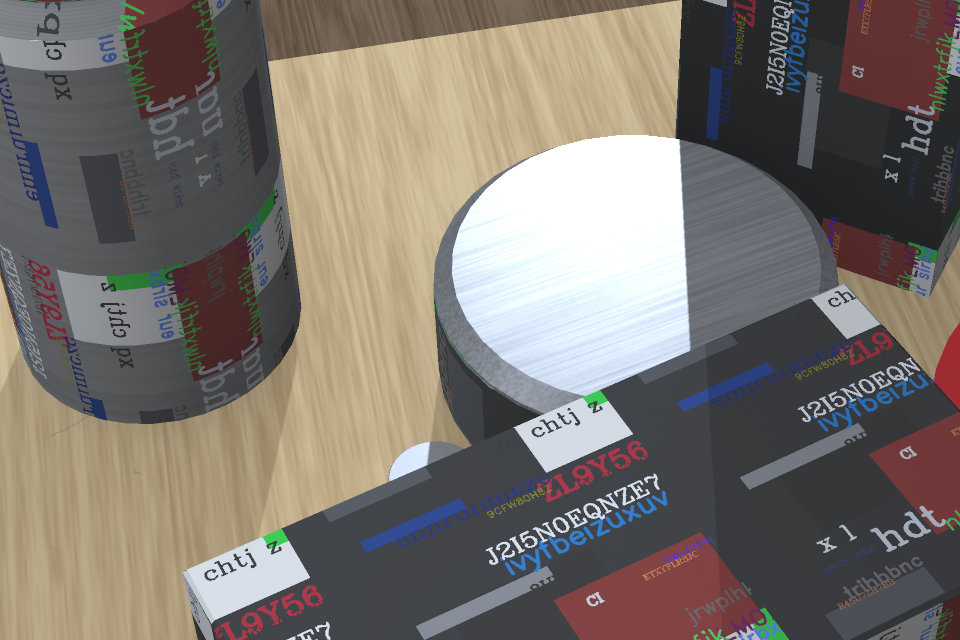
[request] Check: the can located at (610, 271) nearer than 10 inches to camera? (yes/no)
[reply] no
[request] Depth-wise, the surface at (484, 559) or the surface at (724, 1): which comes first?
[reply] surface at (484, 559)
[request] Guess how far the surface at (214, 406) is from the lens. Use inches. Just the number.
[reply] 18.1
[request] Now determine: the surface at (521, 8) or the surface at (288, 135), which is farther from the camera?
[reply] surface at (521, 8)
